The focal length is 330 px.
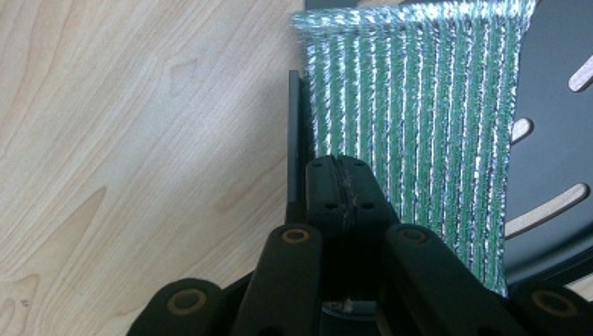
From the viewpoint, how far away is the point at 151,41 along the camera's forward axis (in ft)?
0.530

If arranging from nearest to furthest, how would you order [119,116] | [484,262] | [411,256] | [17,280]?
[411,256] → [484,262] → [119,116] → [17,280]

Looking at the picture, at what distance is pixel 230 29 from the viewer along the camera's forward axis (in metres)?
0.156

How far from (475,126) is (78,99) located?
189 mm

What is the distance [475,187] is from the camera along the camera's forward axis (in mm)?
136

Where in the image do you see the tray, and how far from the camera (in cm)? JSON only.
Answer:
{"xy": [566, 120], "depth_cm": 14.3}

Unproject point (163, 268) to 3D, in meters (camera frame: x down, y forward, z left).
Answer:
(0.055, 0.182, 0.073)

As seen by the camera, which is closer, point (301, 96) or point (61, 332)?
point (301, 96)

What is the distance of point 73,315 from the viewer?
0.638 ft

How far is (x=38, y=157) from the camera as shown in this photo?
0.589 ft

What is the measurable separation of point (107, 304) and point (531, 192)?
23.2 centimetres

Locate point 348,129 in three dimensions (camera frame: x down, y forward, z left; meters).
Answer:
(-0.016, 0.137, -0.022)

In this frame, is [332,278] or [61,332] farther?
[61,332]

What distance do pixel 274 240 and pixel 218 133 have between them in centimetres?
10.4

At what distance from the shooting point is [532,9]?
4.90 inches

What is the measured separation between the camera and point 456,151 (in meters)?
0.134

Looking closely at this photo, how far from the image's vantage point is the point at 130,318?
0.190 meters

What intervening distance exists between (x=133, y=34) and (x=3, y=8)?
0.068 m
